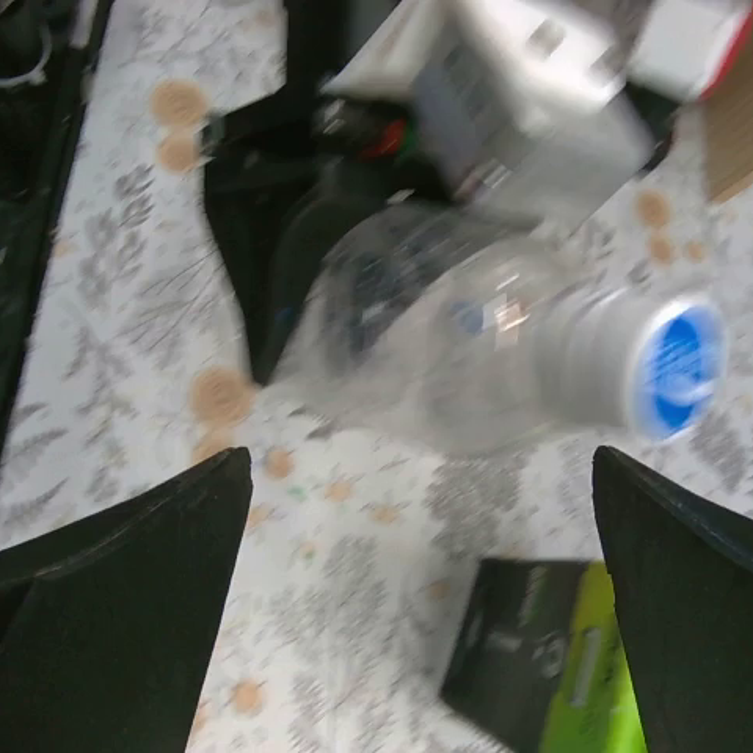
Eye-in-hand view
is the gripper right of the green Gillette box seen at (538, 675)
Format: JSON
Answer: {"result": false}
